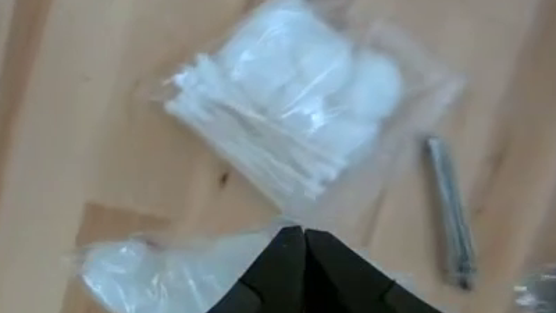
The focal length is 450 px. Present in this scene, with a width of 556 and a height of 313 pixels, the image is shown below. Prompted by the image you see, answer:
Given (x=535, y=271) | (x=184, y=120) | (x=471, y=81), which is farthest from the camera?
(x=535, y=271)

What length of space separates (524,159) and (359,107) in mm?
101

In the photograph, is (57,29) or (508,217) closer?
(57,29)

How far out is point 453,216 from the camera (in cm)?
22.4

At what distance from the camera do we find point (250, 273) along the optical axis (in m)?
0.08

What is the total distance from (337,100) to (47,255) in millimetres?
142

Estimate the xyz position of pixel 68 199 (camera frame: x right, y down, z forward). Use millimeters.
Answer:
(-90, 19, 191)

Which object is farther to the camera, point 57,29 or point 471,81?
point 471,81

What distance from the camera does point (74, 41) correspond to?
18.2 centimetres

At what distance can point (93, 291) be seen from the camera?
0.655 feet

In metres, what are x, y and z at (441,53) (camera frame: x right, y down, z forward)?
(0.076, -0.048, 0.213)

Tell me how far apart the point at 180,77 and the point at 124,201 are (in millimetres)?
63

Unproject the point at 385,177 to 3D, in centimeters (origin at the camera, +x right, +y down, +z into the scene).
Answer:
(5.1, 1.0, 21.8)

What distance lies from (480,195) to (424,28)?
88 millimetres

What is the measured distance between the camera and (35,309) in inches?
7.71

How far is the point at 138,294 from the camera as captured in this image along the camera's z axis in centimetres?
20.4

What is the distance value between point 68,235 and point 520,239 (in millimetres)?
223

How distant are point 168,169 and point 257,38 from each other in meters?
0.07

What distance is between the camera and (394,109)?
21.3 cm

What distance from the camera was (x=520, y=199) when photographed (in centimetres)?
23.4

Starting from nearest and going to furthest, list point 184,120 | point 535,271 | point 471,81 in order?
point 184,120 < point 471,81 < point 535,271

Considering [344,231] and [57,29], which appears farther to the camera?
[344,231]

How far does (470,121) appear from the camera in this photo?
221 millimetres
